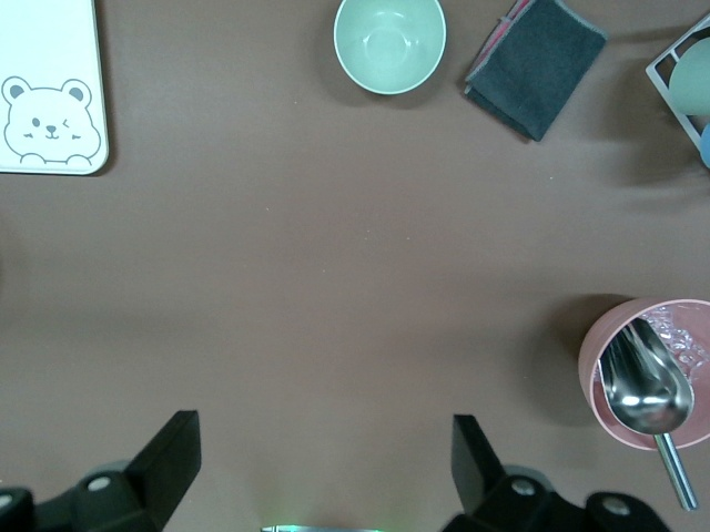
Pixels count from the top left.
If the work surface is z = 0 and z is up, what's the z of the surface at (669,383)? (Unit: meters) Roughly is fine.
It's 0.07 m up.

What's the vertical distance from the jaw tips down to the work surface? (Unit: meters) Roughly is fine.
The tips are 0.40 m up.

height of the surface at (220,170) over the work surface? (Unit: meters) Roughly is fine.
It's 0.00 m up.

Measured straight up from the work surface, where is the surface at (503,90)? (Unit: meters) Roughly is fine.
Its height is 0.02 m.

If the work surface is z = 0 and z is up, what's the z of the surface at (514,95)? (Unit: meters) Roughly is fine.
Its height is 0.02 m.

